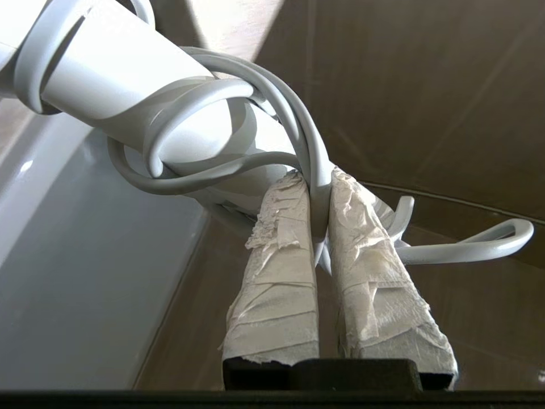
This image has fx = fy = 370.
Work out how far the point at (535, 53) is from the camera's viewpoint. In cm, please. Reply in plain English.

The point at (535, 53) lies at roughly 48.4 cm from the camera.

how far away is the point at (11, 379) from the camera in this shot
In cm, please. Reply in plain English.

In camera coordinates, the point at (11, 379) has a depth of 56.4 cm.

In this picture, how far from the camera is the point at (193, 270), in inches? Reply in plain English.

The distance between the lens and the point at (193, 270) is 43.3 in.

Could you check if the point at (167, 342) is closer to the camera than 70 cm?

no

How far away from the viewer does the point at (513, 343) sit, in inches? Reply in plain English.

The distance between the lens and the point at (513, 343) is 40.9 in.

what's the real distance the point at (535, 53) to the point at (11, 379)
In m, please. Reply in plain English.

The actual distance between the point at (535, 53) and the point at (11, 379) is close to 0.893 m.

